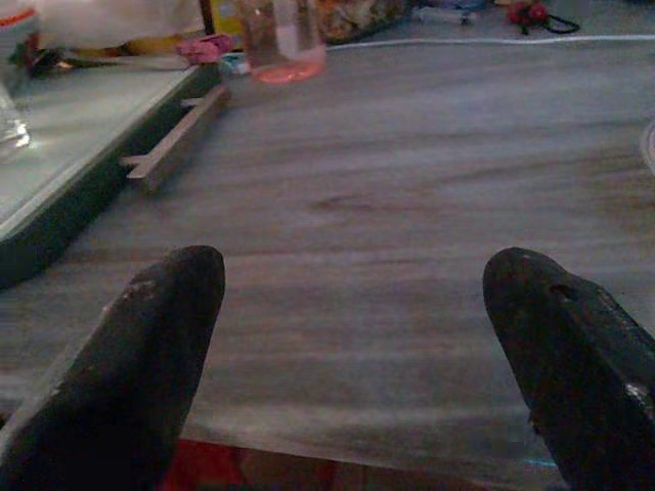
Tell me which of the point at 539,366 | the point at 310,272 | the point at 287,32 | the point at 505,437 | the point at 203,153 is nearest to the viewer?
the point at 539,366

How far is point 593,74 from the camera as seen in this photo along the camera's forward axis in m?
0.274

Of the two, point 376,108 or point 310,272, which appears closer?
point 310,272

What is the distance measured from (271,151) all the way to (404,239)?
0.357 feet

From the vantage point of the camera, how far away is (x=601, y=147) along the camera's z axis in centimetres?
20.6

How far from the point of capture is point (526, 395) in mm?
83

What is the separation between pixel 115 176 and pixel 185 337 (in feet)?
0.628

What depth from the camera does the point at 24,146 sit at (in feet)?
0.808

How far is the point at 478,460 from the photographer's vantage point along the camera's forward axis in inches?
4.24

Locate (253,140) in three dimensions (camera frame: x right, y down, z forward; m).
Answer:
(-0.048, -0.064, 0.254)

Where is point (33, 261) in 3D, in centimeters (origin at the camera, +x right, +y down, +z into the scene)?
(-13.2, 0.7, 18.3)

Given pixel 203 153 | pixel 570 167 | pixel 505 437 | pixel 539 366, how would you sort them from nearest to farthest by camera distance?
pixel 539 366, pixel 505 437, pixel 570 167, pixel 203 153

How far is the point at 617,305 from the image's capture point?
70 millimetres

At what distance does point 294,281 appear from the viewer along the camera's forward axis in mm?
160

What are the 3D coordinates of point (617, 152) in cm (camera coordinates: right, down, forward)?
(13.8, -4.4, 20.0)

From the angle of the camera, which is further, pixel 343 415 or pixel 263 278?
pixel 263 278

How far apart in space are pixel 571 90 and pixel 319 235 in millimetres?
196

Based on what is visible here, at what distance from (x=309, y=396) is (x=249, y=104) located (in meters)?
0.235

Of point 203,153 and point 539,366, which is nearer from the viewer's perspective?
point 539,366

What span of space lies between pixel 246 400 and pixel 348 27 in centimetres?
39.0

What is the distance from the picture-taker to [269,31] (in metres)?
0.345

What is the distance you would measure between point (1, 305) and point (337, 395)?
0.475ft

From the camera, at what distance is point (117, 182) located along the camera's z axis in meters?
0.233
